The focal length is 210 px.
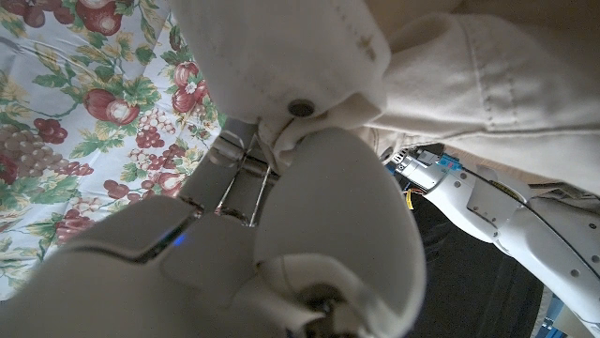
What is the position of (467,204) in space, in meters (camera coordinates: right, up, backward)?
(0.235, -0.038, -0.285)

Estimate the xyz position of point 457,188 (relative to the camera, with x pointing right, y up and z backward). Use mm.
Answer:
(223, -18, -287)

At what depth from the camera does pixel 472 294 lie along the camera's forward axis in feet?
4.141

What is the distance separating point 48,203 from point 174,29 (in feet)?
1.442

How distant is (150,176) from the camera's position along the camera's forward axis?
1.896ft

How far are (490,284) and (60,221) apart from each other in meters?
1.955

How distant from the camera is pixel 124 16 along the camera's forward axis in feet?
1.328

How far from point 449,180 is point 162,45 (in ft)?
1.918

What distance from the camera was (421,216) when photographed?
3.399 ft

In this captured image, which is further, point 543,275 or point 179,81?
point 179,81

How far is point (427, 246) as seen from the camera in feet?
3.250

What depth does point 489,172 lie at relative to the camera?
0.276 m

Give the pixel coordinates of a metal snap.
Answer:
(300, 107)

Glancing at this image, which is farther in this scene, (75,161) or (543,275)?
(75,161)

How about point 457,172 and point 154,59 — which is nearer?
point 457,172

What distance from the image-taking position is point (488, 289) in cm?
125.2

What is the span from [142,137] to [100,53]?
182 millimetres

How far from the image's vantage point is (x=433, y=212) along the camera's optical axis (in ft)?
3.351
